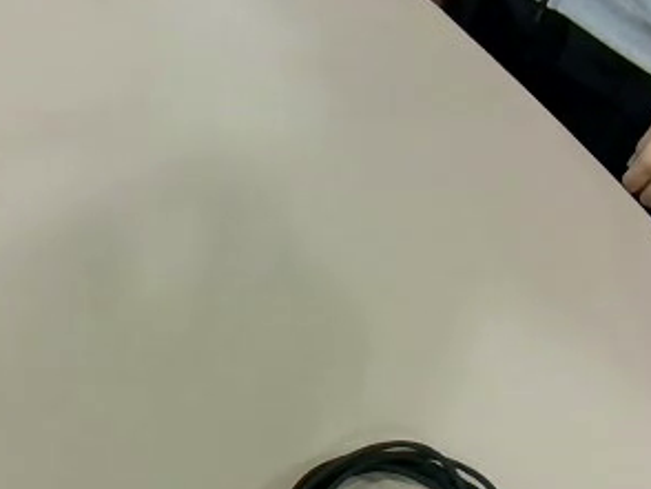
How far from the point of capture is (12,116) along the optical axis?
614 millimetres

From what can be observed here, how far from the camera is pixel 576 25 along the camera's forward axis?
0.79m

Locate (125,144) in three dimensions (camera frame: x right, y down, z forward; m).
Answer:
(-0.154, -0.080, 0.608)

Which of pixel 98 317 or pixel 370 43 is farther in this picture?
pixel 370 43

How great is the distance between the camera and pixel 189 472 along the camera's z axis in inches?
18.10

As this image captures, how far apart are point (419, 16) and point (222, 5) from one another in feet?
0.62

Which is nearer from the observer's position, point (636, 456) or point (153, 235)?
point (636, 456)

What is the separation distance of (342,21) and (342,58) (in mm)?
56

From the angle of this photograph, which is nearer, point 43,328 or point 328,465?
point 328,465

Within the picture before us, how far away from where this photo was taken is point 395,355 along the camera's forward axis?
1.733ft

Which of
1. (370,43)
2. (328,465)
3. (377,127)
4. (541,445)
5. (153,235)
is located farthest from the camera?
(370,43)

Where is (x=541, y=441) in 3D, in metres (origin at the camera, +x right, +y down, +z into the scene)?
(0.144, 0.126, 0.504)

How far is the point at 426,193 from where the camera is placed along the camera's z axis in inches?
24.32

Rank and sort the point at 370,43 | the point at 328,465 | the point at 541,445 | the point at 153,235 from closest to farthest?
the point at 328,465, the point at 541,445, the point at 153,235, the point at 370,43

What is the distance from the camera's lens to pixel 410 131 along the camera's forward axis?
2.152 ft

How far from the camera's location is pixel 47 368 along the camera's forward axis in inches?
19.18

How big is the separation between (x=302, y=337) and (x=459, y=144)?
232 mm

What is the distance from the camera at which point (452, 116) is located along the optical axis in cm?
67.6

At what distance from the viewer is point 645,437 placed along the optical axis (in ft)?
1.70

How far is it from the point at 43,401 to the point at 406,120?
0.37 m

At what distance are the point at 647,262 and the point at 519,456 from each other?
0.712ft

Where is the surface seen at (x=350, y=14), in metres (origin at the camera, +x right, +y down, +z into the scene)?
(0.026, -0.220, 0.742)

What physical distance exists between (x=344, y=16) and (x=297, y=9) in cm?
4.4
